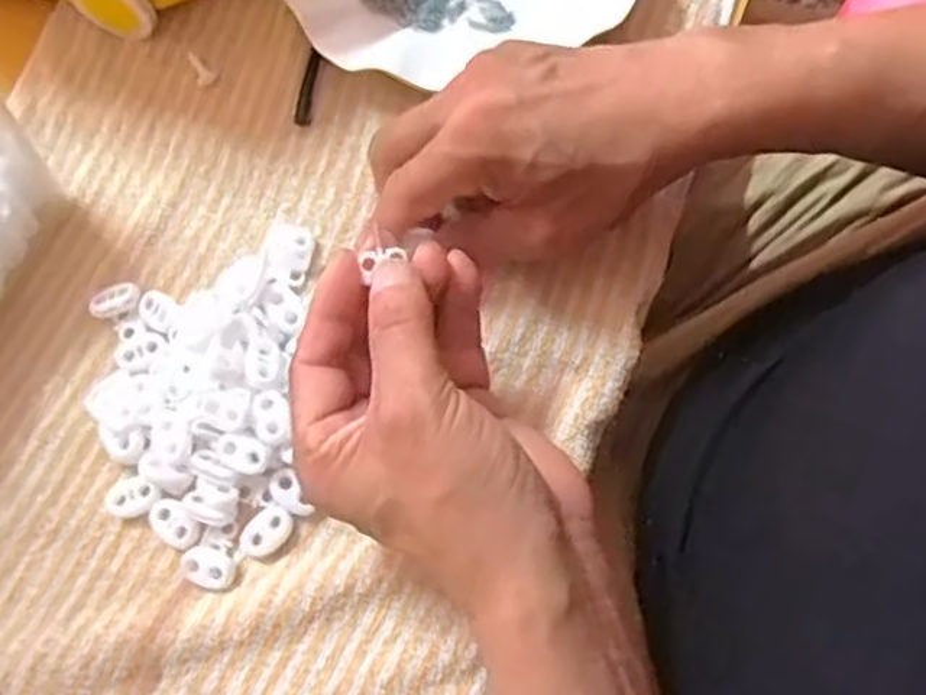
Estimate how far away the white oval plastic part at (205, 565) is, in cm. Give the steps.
Edge pixels: (180, 566), (237, 566)
Actual size ≈ 2.3 cm
Size in pixels = 237 − 180 = 57 px
Focal length ≈ 830 px
Distance = focal length × actual size ÷ size in pixels = 830 × 2.3 ÷ 57 = 33.5 cm
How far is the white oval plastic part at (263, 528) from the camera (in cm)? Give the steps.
Edge pixels: (286, 510), (246, 555)
Actual size ≈ 2.4 cm
Size in pixels = √((286 − 246)² + (555 − 510)²) = 60 px
Distance = focal length × actual size ÷ size in pixels = 830 × 2.4 ÷ 60 = 33.2 cm
